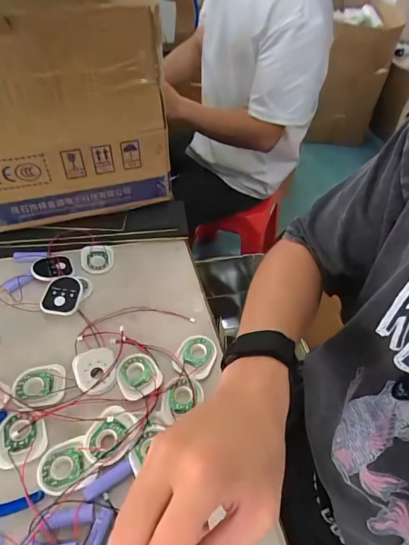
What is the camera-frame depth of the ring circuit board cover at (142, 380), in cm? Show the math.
Edges: (118, 385), (157, 365)
Actual span parallel to the image plane ≈ 5.4 cm
Apparent span = sqrt((157 - 118)^2 + (385 - 365)^2) = 44 px
Focal length ≈ 350 px
Depth = focal length * actual span / apparent span = 350 * 5.4 / 44 = 43.0 cm
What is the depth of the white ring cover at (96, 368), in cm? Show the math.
Edges: (93, 348), (93, 394)
Actual span parallel to the image plane ≈ 5.6 cm
Apparent span = 394 - 348 = 46 px
Depth = focal length * actual span / apparent span = 350 * 5.6 / 46 = 42.6 cm
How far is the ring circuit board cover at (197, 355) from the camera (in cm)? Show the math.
Edges: (204, 335), (189, 375)
Actual span parallel to the image plane ≈ 5.6 cm
Apparent span = sqrt((204 - 189)^2 + (375 - 335)^2) = 43 px
Depth = focal length * actual span / apparent span = 350 * 5.6 / 43 = 45.6 cm
